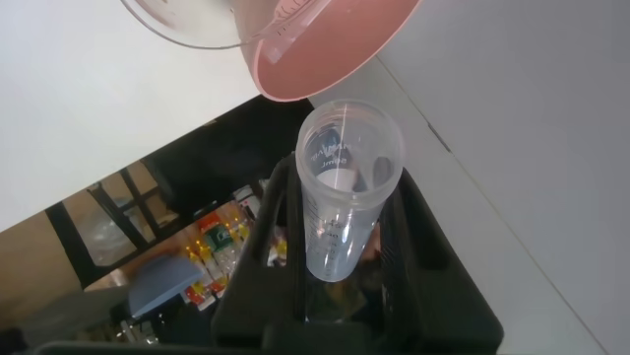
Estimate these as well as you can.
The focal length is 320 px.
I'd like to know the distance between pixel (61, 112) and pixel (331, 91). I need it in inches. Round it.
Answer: About 19in, straight-line.
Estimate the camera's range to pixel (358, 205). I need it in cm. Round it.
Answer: Approximately 9cm.
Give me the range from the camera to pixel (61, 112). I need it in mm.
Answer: 230mm.
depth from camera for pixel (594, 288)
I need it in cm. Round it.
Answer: I'd estimate 32cm.
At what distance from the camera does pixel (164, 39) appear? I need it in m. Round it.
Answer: 0.23m, roughly.
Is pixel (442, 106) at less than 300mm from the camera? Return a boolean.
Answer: False
